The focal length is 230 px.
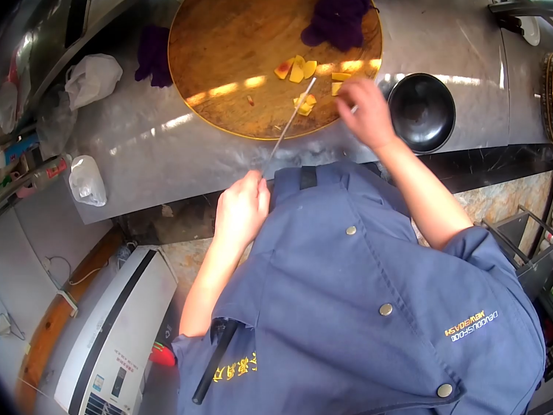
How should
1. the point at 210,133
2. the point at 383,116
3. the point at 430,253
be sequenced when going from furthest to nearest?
the point at 210,133 → the point at 383,116 → the point at 430,253

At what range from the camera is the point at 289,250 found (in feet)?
0.97

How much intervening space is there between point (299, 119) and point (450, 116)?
1.358ft

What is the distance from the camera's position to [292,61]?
1.296ft

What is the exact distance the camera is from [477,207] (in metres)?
1.46

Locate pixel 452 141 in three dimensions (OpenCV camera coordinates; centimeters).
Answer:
(51.9, -19.8, 50.1)

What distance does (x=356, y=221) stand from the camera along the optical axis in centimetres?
26.0

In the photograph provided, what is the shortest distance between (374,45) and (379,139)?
0.23m

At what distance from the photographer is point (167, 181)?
2.077ft

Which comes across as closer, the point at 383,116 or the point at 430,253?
the point at 430,253

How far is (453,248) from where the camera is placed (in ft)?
0.82

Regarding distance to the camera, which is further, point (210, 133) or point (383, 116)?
point (210, 133)

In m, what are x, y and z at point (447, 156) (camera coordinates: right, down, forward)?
(1.248, -0.380, 1.280)

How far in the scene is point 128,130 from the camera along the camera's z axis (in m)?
0.57

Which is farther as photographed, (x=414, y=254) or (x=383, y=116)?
(x=383, y=116)

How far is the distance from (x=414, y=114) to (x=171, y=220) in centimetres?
180.1

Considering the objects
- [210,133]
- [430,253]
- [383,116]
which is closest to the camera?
[430,253]

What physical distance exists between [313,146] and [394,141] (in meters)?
0.24

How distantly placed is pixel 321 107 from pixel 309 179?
6.35 inches

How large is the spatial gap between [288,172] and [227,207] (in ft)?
0.63

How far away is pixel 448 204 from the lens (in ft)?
0.97

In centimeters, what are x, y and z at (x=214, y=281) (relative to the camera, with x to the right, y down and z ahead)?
(-10.3, 11.9, 34.3)

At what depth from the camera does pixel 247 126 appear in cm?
46.9
